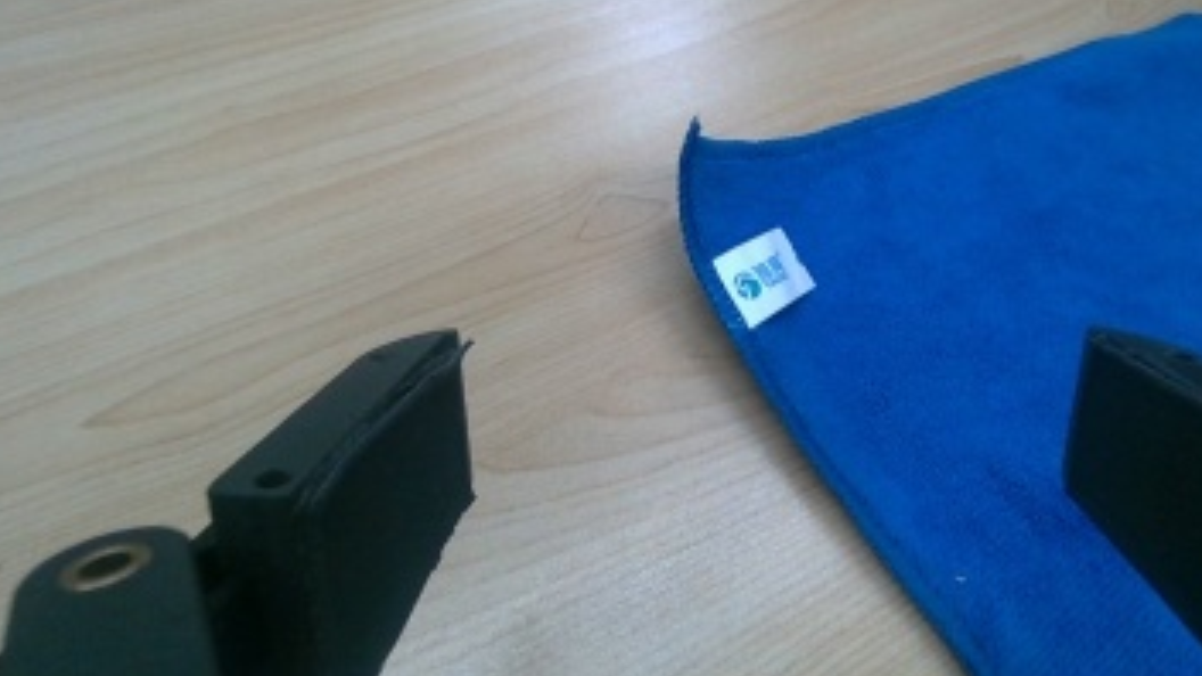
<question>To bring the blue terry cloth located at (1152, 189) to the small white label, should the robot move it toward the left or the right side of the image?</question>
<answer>left</answer>
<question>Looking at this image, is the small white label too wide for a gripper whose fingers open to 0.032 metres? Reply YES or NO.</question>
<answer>NO</answer>
